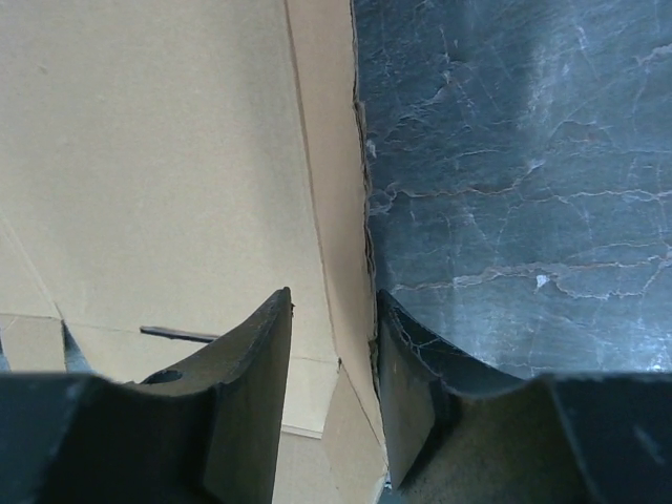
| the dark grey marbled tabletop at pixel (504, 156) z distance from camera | 0.132 meters. |
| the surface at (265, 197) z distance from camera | 0.162 meters. |
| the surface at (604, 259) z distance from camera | 0.140 meters. |
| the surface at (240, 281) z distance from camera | 0.190 meters. |
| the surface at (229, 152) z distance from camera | 0.156 meters. |
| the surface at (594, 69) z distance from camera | 0.113 meters. |
